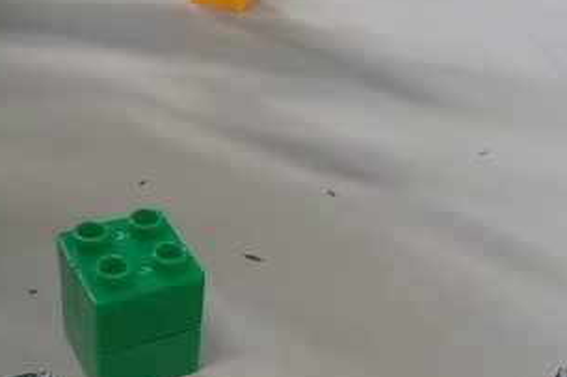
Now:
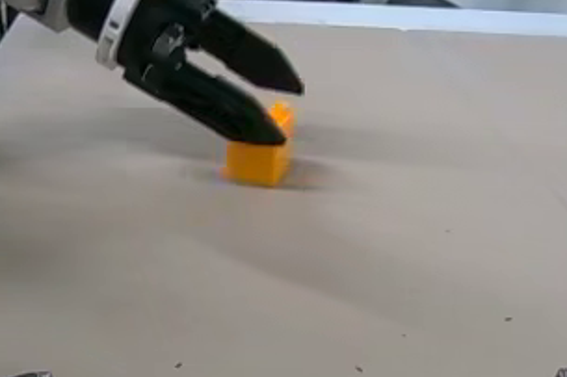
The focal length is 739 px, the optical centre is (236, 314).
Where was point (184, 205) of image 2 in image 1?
[144, 24]
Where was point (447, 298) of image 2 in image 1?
[422, 128]
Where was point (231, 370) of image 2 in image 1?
[199, 187]
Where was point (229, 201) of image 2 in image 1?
[192, 23]
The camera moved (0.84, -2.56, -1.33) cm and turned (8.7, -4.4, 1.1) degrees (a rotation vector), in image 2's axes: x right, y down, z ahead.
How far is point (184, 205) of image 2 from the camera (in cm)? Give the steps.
Match in image 1: (144, 24)
Lens distortion: small
Without the rotation = (144, 24) rotated by (-8.7, 4.4, -1.1) degrees = (200, 150)
Disparity in y = 150 - 205 = -55 px
Pixels from centre = 150 - 314 = -164 px
Depth = (focal length × move down - pixels from centre × move ahead) / disparity = (739 × (-2.56) - (-164) × (-1.33)) / (-55) = (-1891.84 - 218.12) / (-55) = -2109.96 / (-55) = 38.4 cm
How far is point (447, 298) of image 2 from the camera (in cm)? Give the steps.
Match in image 1: (422, 128)
Lens distortion: small
Without the rotation = (422, 128) rotated by (-8.7, 4.4, -1.1) degrees = (475, 237)
Disparity in y = 237 - 298 = -61 px
Pixels from centre = 237 - 314 = -77 px
Depth = (focal length × move down - pixels from centre × move ahead) / disparity = (739 × (-2.56) - (-77) × (-1.33)) / (-61) = (-1891.84 - 102.41) / (-61) = -1994.25 / (-61) = 32.7 cm
